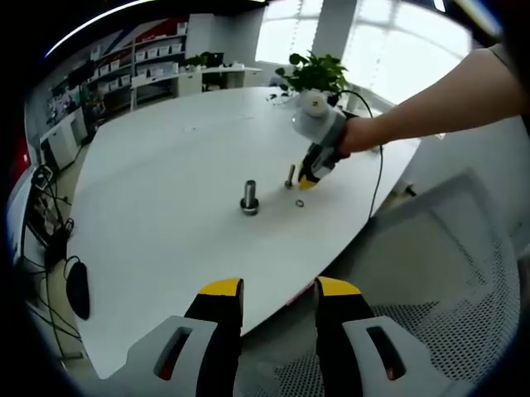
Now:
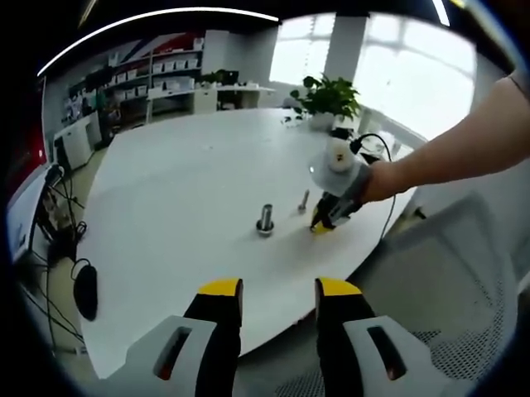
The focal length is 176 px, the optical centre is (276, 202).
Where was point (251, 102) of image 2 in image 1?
[236, 82]
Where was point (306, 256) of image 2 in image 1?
[294, 233]
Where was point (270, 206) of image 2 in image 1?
[253, 182]
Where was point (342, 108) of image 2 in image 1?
[329, 85]
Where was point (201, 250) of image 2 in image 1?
[186, 232]
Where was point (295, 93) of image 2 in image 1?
[280, 70]
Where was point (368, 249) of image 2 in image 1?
[359, 225]
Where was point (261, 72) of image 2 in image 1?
[247, 53]
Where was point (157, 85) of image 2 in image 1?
[141, 73]
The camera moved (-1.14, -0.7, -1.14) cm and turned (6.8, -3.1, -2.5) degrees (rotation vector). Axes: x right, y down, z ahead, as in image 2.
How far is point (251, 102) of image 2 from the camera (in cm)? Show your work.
Match in image 1: (236, 82)
Lens distortion: too large to triangulate
Estimated depth ≈ 316.1 cm
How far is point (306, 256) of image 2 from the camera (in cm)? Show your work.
Match in image 1: (294, 233)
Lens distortion: small
Corrected for the turn = (294, 233) rotated by (-6.8, 3.1, 2.5) degrees = (302, 256)
Disparity in x = 302 − 306 = -4 px, too small to triangulate
Estimated depth ≈ 31.5 cm
